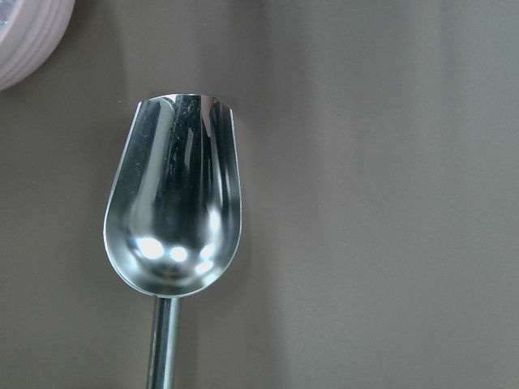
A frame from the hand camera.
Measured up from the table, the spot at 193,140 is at 1.6 centimetres.
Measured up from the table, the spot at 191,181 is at 2.1 centimetres.
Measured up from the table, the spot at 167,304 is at 4.5 centimetres.
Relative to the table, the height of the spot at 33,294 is 0.0 centimetres.
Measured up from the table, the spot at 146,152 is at 2.2 centimetres.
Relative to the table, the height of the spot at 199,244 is 2.7 centimetres.
